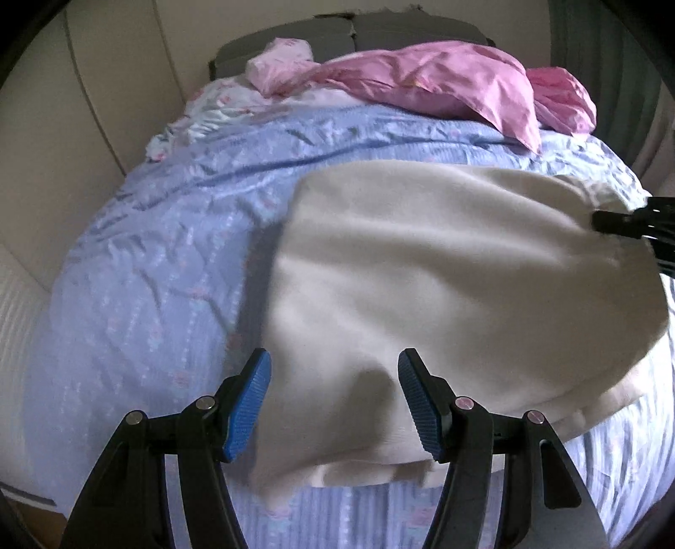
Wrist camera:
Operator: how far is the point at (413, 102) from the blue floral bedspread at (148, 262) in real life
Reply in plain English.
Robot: Somewhere around 0.521 meters.
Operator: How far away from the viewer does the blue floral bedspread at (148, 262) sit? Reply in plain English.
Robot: Roughly 0.288 meters.
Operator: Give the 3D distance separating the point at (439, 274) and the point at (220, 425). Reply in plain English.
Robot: ~0.149 meters
